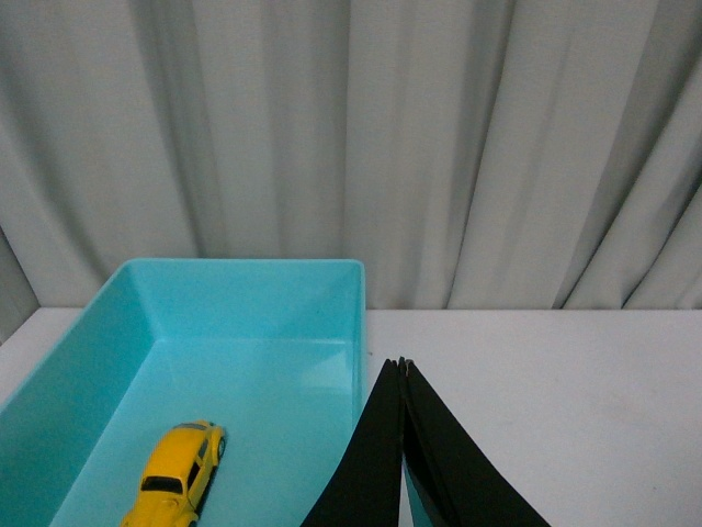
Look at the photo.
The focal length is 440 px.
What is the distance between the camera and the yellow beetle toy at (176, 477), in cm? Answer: roughly 30.2 cm
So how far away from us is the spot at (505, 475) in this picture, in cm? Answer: roughly 35.8 cm
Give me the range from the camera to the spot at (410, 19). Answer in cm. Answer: roughly 34.9 cm
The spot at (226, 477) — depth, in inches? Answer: roughly 13.5 in
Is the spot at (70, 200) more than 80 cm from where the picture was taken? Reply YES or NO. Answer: NO
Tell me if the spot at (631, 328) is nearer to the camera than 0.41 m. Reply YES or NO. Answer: NO
